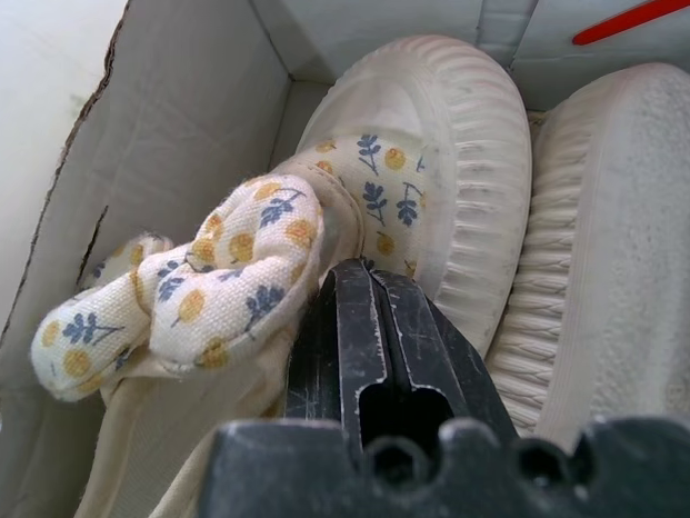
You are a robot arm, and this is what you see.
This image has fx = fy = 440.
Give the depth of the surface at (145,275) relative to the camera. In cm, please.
7.9
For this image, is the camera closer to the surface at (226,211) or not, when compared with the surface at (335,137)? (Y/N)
Y
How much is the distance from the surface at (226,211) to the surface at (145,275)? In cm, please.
1.9
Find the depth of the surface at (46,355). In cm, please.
7.7
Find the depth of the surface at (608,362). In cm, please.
8.7
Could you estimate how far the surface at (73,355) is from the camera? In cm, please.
7.6
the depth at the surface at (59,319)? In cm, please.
7.9
